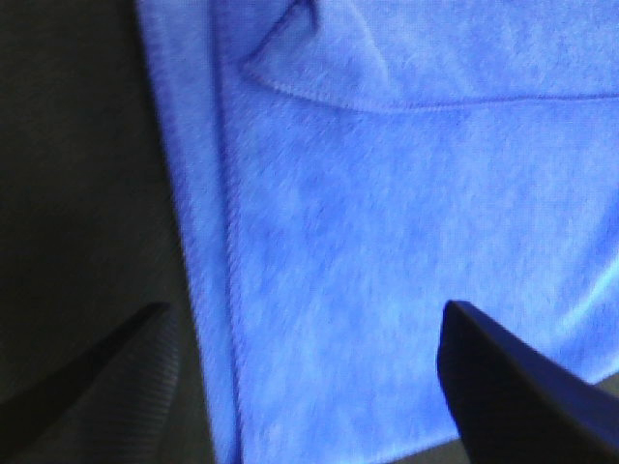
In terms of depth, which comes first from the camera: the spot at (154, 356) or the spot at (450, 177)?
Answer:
The spot at (154, 356).
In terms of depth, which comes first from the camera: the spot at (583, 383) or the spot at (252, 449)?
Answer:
The spot at (583, 383).
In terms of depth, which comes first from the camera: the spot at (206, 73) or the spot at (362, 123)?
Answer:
The spot at (206, 73).
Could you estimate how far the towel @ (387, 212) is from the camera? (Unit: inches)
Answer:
8.1in.
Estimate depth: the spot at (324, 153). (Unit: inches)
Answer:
7.5in.
